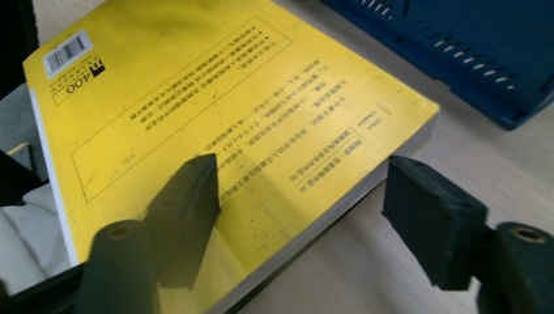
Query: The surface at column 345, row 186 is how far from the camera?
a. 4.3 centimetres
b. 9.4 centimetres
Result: b.
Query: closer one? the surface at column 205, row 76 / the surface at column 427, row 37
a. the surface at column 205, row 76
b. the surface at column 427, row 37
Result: a.
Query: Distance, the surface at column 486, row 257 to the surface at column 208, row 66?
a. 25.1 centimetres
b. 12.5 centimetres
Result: b.
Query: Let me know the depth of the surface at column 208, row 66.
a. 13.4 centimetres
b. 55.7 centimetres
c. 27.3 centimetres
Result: a.
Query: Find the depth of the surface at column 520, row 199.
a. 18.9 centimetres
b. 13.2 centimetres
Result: b.
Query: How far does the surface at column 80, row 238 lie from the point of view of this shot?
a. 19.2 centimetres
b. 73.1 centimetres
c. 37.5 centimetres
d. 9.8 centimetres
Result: d.
